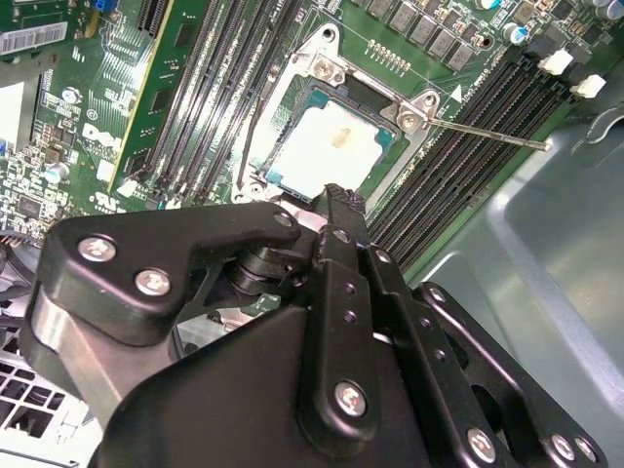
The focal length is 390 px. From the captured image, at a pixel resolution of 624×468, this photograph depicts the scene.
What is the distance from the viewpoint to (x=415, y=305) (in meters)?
0.101

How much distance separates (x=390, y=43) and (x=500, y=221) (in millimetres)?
107

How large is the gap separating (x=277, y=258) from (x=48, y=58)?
124 mm

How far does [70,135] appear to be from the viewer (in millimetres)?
193

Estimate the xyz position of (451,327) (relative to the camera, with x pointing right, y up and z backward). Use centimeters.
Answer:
(4.0, -2.7, -10.8)

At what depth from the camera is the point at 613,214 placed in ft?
0.494

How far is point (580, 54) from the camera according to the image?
0.165 m

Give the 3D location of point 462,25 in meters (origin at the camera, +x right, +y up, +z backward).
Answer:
(0.065, 0.088, -0.164)

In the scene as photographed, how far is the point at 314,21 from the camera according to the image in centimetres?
16.4

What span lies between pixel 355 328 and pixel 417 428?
0.022m

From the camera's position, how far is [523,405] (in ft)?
0.290

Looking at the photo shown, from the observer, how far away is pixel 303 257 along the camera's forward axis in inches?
4.40

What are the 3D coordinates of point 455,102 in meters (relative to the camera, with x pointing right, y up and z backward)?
(0.069, 0.062, -0.183)

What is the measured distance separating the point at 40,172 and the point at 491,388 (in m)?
0.232

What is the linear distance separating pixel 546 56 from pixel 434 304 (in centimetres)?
11.7

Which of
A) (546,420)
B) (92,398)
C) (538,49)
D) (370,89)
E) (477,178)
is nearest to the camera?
(92,398)

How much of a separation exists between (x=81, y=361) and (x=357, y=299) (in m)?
0.056

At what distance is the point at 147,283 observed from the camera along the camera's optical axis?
0.067 metres

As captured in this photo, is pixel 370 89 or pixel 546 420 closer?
pixel 546 420

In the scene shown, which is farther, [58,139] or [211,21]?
[58,139]

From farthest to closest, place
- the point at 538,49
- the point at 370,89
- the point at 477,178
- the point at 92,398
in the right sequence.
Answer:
the point at 477,178 > the point at 370,89 > the point at 538,49 > the point at 92,398

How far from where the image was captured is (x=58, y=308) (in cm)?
6.6

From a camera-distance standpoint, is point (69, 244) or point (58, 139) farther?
point (58, 139)
